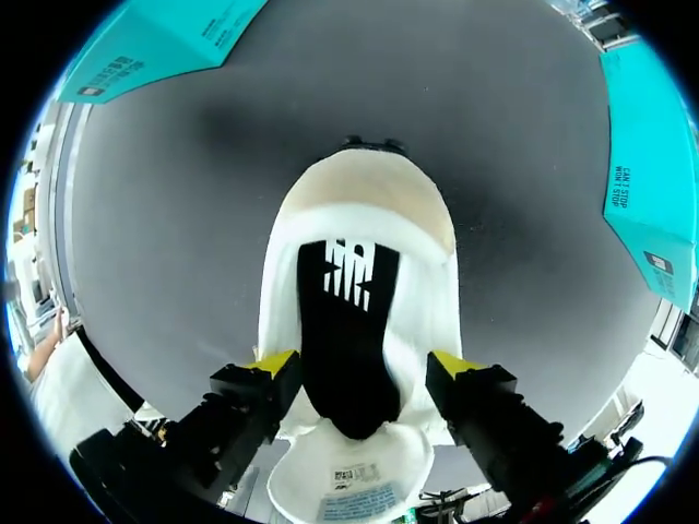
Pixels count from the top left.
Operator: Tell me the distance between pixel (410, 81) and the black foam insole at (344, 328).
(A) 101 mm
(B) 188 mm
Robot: (B) 188 mm
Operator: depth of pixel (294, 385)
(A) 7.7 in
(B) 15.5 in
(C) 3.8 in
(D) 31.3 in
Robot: (C) 3.8 in
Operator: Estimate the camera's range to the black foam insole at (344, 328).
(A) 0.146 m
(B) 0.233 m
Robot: (A) 0.146 m
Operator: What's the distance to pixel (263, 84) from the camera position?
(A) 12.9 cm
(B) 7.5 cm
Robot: (A) 12.9 cm
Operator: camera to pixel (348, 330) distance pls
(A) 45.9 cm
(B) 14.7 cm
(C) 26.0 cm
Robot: (B) 14.7 cm
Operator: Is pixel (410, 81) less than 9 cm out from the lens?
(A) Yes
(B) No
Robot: (B) No
